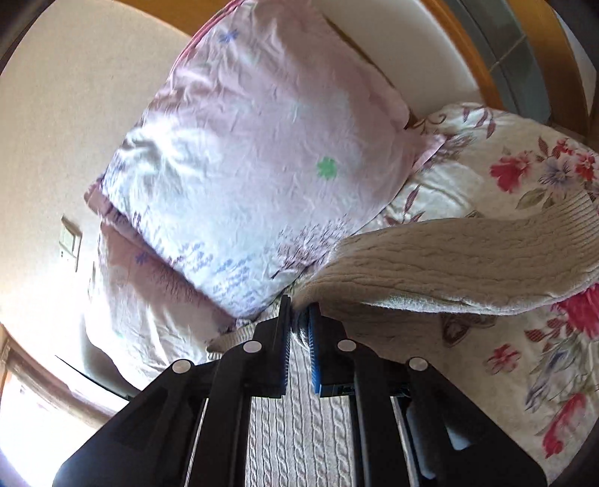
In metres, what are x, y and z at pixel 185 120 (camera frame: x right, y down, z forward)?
(-0.130, -0.141, 0.215)

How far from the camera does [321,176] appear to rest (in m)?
0.237

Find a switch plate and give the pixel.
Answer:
[69,244]

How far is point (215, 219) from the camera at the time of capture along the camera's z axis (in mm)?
263

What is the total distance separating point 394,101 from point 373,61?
0.337 ft

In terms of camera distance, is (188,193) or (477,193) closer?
(477,193)

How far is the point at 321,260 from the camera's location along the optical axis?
33.7 cm

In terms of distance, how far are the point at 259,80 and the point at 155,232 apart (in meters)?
0.255

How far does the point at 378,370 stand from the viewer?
0.063 meters

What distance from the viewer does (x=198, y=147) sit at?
0.225 metres

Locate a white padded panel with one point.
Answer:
[422,49]

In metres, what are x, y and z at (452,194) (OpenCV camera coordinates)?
(0.176, -0.056, 0.218)

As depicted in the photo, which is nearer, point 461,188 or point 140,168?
point 461,188

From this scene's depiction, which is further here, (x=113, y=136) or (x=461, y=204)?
(x=113, y=136)

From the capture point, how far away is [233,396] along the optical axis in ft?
0.174

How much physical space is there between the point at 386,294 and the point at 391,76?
369mm

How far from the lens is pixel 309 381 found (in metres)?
0.222

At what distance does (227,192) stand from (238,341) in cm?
26.8

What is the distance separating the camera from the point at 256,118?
8.06 inches
